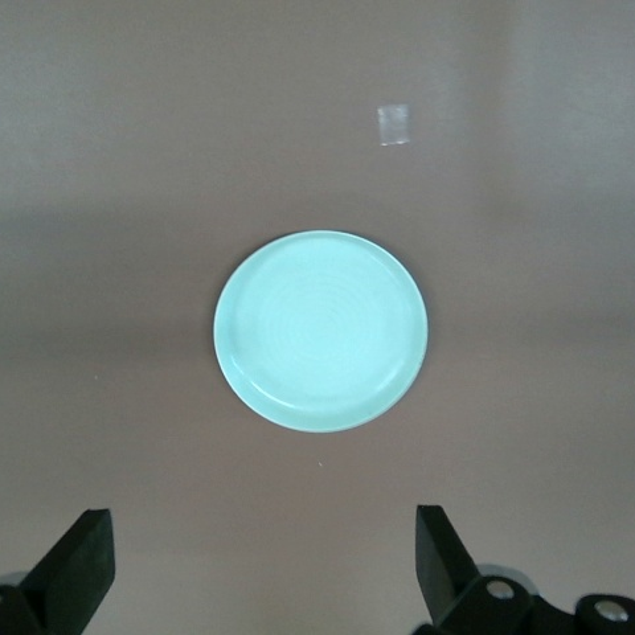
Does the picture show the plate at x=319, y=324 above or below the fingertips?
In the picture, the plate at x=319, y=324 is above the fingertips.
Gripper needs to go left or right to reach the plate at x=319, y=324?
That's right.
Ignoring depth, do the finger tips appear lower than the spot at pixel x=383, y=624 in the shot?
No.
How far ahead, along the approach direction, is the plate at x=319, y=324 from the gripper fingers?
Still 29.8 cm.
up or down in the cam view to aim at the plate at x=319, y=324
Nudge it up.
